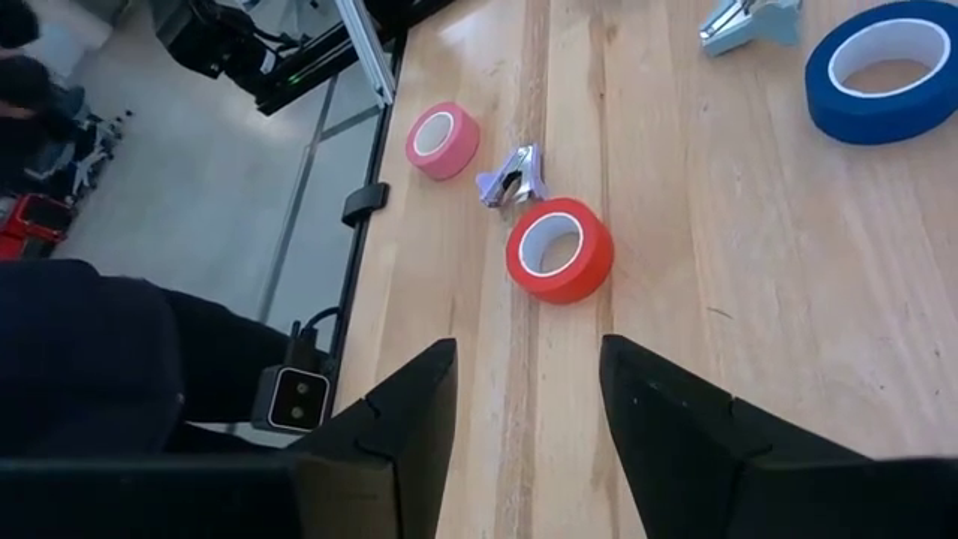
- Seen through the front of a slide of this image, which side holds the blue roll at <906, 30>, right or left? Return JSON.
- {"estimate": "right"}
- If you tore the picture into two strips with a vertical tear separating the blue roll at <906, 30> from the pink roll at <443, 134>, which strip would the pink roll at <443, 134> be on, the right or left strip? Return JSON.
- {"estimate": "left"}
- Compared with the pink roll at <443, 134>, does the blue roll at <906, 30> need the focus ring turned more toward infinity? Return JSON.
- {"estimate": "no"}
